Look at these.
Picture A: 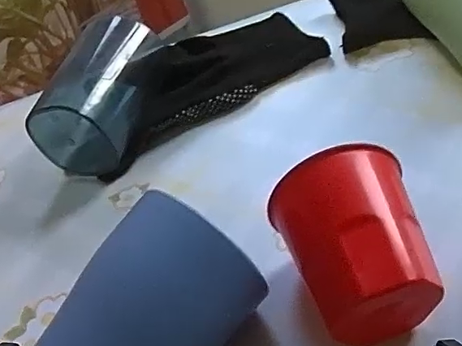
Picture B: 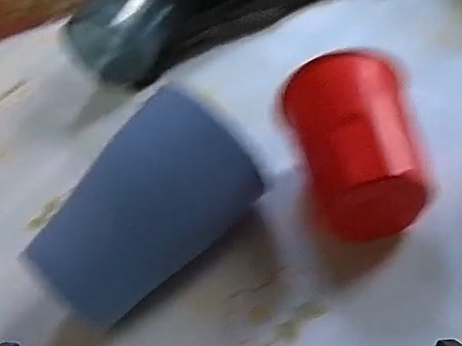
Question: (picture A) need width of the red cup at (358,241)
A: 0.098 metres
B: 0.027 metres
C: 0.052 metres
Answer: C: 0.052 metres

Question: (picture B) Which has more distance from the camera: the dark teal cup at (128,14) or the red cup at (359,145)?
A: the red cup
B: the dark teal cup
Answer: B: the dark teal cup

